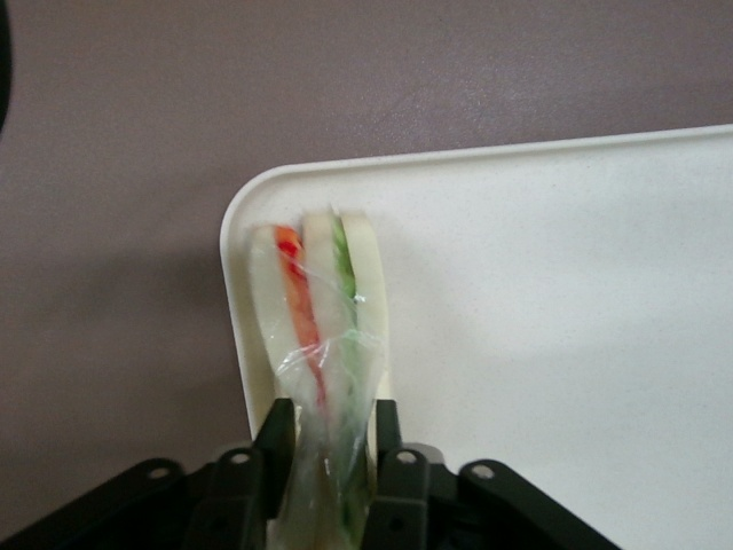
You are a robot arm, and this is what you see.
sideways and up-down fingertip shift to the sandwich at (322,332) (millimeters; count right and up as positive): -4, 36
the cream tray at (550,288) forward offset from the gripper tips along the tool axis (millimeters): 50
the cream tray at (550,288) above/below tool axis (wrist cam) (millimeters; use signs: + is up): 41
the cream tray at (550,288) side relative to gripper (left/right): right
